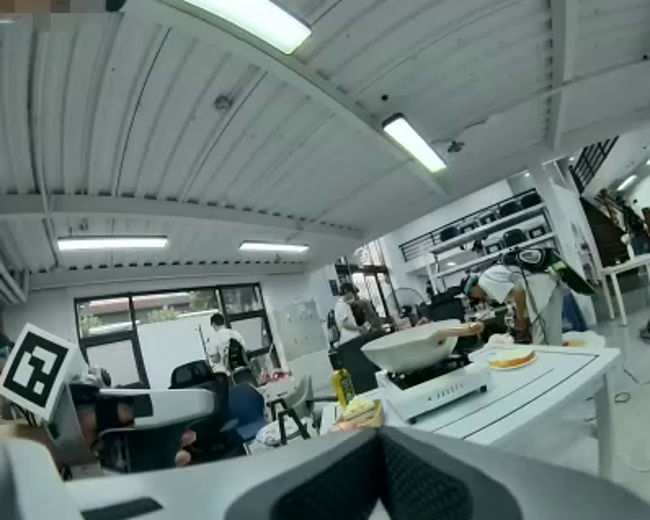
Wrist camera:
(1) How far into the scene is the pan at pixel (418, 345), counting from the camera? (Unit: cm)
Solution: Somewhere near 52.2 centimetres.
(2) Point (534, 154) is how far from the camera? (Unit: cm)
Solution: I'd say 285.0 centimetres.
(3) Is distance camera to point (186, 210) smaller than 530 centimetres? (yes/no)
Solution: yes
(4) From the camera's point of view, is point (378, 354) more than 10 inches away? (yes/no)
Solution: yes
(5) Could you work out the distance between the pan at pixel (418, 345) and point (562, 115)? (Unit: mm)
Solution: roughly 3528 millimetres
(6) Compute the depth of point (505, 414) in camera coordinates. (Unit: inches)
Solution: That's 13.6 inches.
